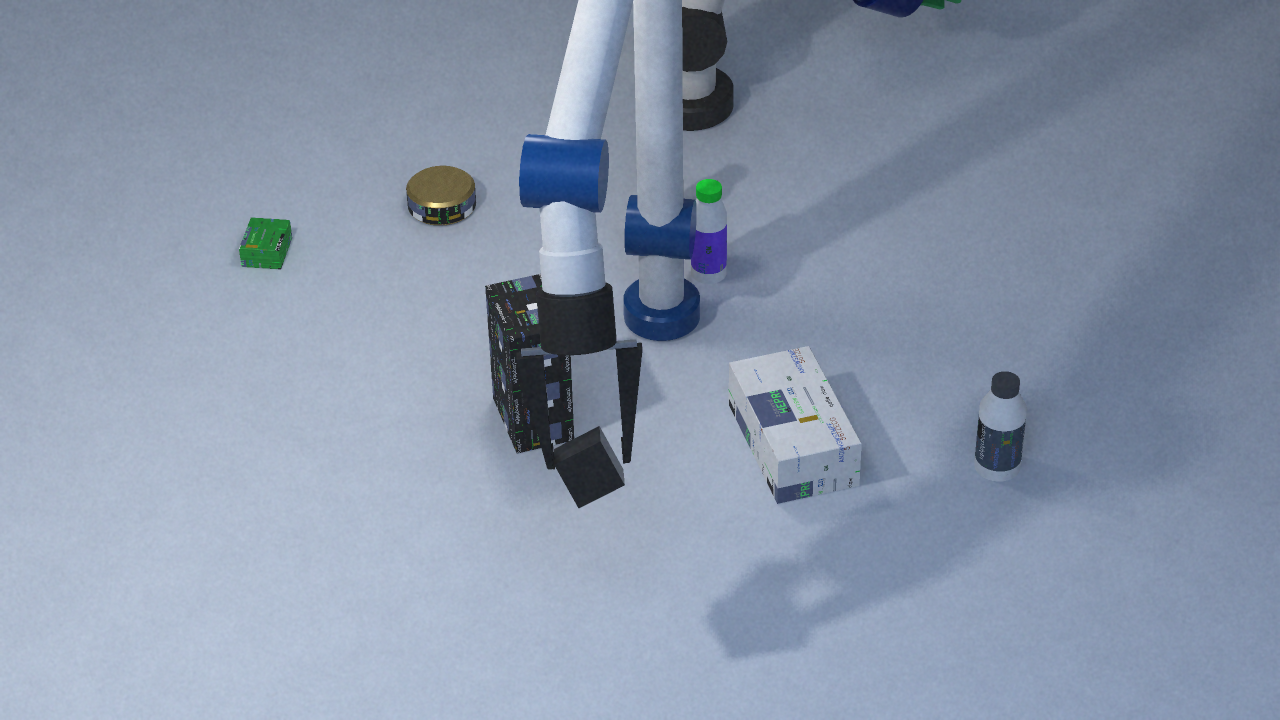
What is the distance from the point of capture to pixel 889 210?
3.199 metres

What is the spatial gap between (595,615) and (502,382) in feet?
1.038

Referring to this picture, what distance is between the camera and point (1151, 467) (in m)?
2.842

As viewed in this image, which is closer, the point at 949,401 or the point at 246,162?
the point at 949,401

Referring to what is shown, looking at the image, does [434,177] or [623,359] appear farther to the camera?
[434,177]

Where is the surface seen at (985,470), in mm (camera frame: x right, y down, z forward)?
(377, 121, 2826)

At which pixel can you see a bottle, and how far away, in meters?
(1001, 429), 2.779 meters

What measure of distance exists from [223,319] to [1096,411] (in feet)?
3.352

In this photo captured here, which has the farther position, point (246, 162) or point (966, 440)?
point (246, 162)

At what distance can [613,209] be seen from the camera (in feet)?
10.531

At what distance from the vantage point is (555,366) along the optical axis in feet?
9.222

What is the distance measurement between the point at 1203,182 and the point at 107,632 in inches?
57.48

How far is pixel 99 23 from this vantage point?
3545 mm

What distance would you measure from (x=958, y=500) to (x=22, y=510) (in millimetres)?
1017

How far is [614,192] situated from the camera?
323.6 centimetres

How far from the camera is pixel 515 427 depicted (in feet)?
9.347

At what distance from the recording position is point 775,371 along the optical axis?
287.6 centimetres

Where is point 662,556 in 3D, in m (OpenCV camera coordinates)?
(0.024, 0.209, 2.750)

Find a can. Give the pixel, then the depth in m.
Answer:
(441, 195), 3.179 m
